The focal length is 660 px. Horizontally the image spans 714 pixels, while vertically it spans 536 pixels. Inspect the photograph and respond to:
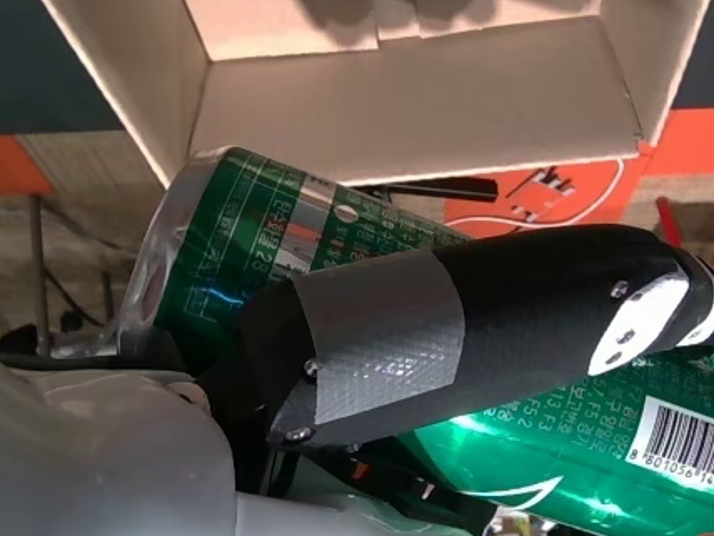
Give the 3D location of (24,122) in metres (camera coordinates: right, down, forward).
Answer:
(-0.208, -0.091, 0.424)

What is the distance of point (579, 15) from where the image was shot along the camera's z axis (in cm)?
33.6

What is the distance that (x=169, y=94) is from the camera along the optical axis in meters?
0.315

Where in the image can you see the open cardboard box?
[416,102]

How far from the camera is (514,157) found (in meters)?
0.293

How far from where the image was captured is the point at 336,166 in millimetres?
312

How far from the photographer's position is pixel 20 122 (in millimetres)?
424

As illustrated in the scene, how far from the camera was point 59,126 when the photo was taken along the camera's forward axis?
0.427 m

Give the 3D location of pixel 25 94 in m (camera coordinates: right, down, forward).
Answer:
(-0.196, -0.103, 0.401)

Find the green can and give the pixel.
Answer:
(566,453)

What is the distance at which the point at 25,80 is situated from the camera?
0.390m

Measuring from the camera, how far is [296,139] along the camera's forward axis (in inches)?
12.88
